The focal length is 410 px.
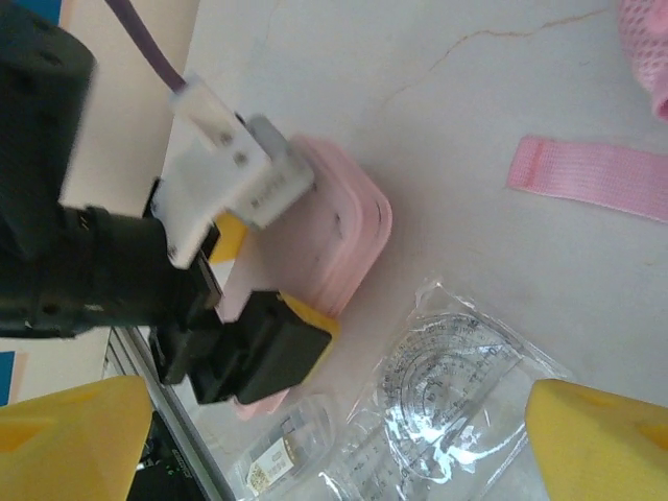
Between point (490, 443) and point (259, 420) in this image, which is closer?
point (490, 443)

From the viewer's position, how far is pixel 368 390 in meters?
0.27

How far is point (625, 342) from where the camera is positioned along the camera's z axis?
169 mm

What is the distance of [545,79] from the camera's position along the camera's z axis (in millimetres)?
200

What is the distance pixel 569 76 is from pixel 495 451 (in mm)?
187

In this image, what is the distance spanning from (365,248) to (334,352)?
0.10m

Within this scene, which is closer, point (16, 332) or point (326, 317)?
point (16, 332)

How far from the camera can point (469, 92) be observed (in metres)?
0.23

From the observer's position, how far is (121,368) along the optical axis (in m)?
0.63

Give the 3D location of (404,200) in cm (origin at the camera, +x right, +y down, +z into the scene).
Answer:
(4.6, -3.1, 25.9)

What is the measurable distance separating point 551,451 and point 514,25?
0.21 metres

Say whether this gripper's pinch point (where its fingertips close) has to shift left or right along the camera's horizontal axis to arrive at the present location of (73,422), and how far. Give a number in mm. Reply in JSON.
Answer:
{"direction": "left", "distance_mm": 46}

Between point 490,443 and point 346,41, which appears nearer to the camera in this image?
point 490,443

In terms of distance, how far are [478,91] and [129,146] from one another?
0.52 m

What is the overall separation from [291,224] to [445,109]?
0.11 meters

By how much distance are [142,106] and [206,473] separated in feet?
1.57

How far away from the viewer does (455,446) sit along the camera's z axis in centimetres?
22.2

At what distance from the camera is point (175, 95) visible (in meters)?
0.17

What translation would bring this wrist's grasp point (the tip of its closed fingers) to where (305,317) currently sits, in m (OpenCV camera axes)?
(-0.015, 0.001, 0.120)

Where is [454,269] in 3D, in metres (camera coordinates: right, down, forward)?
(0.069, 0.011, 0.230)

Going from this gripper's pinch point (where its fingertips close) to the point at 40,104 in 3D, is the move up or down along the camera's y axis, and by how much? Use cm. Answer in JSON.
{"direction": "up", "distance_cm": 7.8}

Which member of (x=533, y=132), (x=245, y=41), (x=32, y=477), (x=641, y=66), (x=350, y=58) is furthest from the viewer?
(x=245, y=41)

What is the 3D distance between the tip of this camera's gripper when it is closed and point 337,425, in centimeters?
21.4

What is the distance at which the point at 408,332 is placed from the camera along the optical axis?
24.9 centimetres

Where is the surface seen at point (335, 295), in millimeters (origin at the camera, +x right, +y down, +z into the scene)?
(2, 26, 237)

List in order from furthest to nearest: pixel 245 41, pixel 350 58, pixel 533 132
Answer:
pixel 245 41, pixel 350 58, pixel 533 132

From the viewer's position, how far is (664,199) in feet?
0.53
